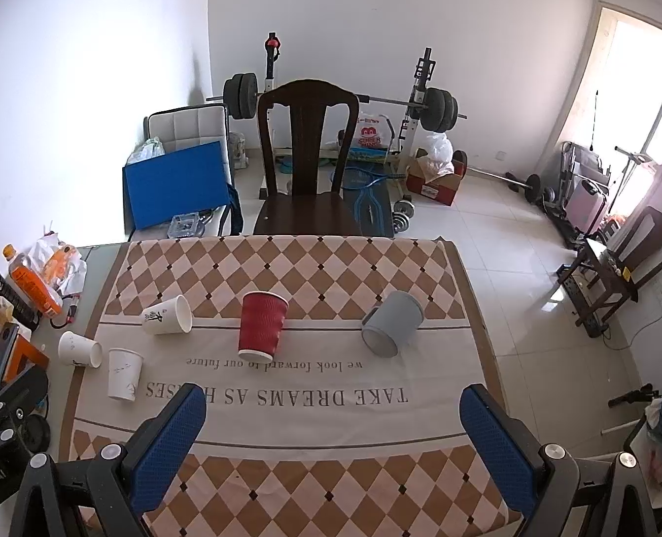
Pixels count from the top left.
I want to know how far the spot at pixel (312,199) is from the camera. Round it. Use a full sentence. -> The camera's distance to the spot at pixel (312,199) comes out to 5 ft.
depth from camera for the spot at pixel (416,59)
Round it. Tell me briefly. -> The depth of the spot at pixel (416,59) is 6 ft.
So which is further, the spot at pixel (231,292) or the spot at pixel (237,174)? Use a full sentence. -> Looking at the spot at pixel (231,292) and the spot at pixel (237,174), the one further back is the spot at pixel (237,174).
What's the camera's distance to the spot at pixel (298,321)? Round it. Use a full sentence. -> From the lens, the spot at pixel (298,321) is about 2 ft away.
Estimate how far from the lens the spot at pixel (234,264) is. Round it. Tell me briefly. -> The spot at pixel (234,264) sits 2 ft from the camera.
